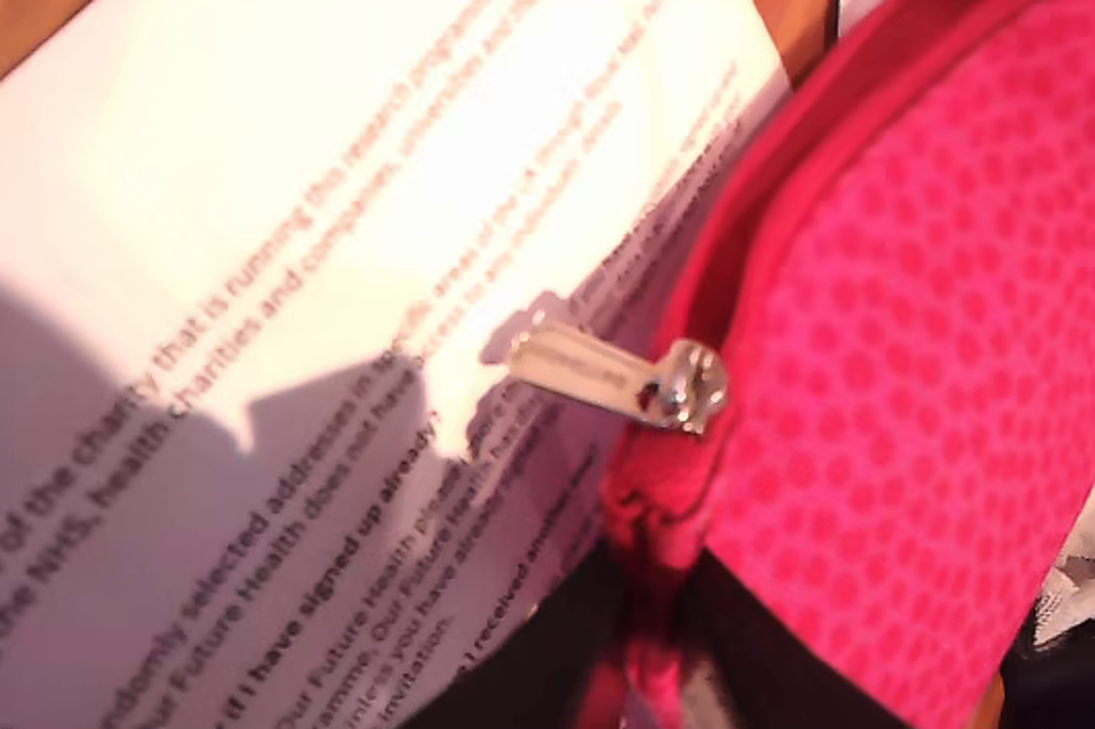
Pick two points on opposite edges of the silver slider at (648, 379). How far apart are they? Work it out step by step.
True size ≈ 2.8 cm
Edge pixels: (511, 356), (725, 392)
Size in the image = sqrt((725 - 511)^2 + (392 - 356)^2) = 217 px
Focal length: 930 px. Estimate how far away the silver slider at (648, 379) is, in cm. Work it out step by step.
Depth = focal length * true size / size in the image = 930 * 2.8 / 217 = 12.0 cm
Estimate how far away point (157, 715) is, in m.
0.101
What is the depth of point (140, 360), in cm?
9.5
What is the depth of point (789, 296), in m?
0.139
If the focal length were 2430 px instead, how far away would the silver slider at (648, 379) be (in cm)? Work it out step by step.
Depth = focal length * true size / size in the image = 2430 * 2.8 / 217 = 31.4 cm
